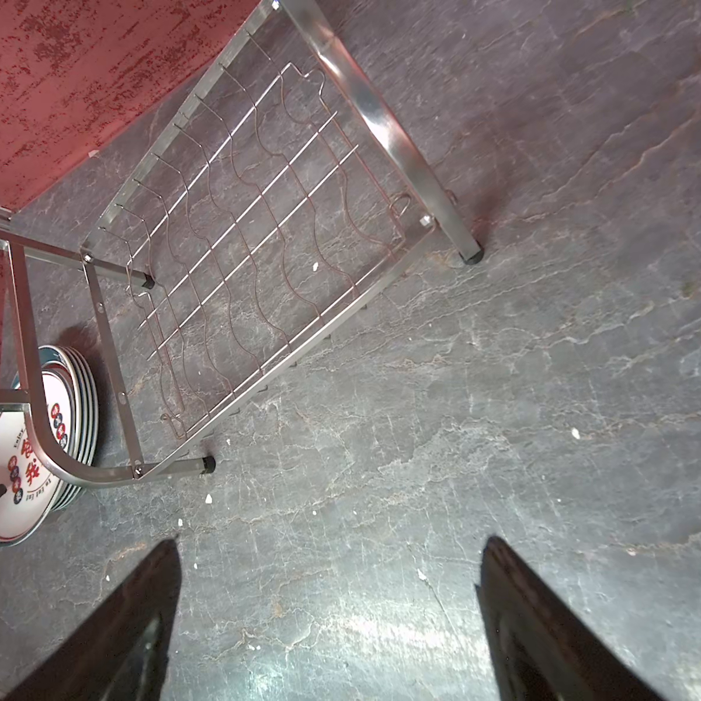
What is the lateral distance, with direction, from the gripper tips to the dish rack at (281, 202)? [centimeters] 4.5 left
In gripper-forward terms, how far away is the dish rack at (281, 202) from the tips? [centimeters] Just the number. 34.9
Gripper-frame vertical error to the dish rack at (281, 202)? [centimeters] 2.9 up
